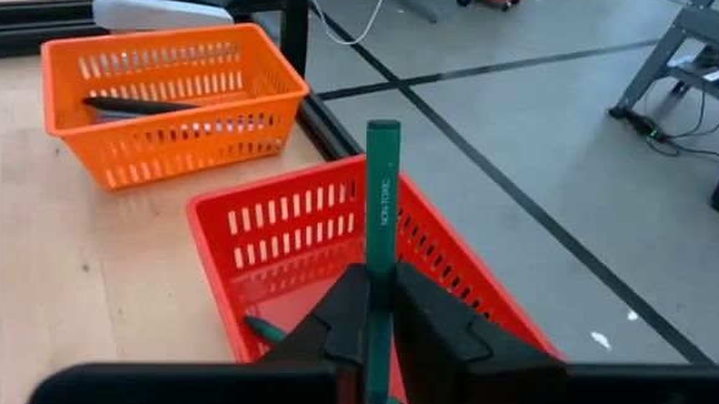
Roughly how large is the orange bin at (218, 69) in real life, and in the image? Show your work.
Real size: about 14.9 cm
Opposite edges: (45, 118), (305, 93)
Size in pixels = sqrt((305 - 45)^2 + (118 - 93)^2) = 261 px
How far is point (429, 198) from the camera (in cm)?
152.2
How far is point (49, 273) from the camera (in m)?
0.22
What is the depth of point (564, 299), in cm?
127.0
